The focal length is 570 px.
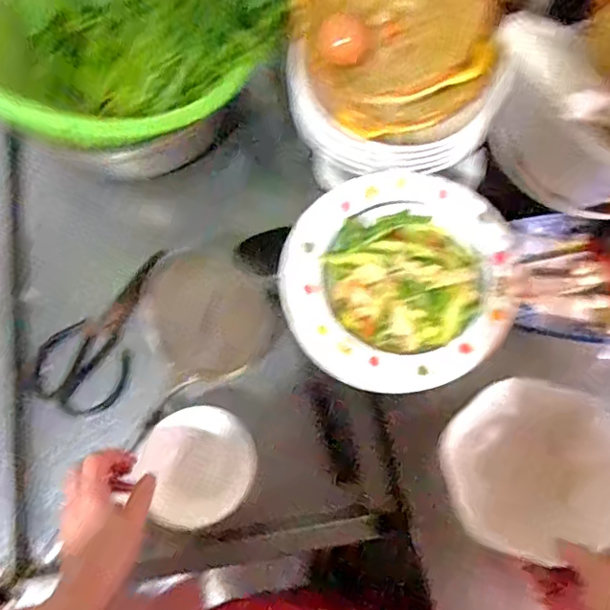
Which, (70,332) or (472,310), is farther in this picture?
(70,332)

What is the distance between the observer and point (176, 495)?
23.59 inches

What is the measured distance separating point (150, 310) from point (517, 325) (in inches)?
16.66

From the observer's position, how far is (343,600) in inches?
21.85

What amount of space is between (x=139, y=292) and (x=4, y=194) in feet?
0.755

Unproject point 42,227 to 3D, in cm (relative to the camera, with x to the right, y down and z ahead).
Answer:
(-33.8, -10.0, 73.4)

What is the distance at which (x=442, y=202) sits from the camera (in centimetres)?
56.5

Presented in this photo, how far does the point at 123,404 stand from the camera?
664 mm

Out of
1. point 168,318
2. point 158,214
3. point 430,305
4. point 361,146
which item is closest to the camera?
point 430,305

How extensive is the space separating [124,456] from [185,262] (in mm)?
244

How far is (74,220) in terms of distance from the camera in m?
0.748

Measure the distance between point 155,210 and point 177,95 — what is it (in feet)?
0.654

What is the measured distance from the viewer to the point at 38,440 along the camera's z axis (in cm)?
63.7

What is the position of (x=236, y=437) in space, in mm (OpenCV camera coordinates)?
(-78, 149, 635)

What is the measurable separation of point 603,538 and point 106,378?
1.784ft

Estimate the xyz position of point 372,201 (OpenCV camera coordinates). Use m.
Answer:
(0.069, -0.104, 0.576)

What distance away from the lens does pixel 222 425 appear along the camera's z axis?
2.054 ft

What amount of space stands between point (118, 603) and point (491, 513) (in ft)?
1.166

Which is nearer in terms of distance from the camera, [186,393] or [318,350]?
[318,350]

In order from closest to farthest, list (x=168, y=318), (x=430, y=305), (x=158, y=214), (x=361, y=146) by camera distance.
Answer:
(x=430, y=305) → (x=361, y=146) → (x=168, y=318) → (x=158, y=214)

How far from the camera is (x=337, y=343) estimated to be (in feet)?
1.730

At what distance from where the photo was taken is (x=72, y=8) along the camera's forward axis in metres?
0.664
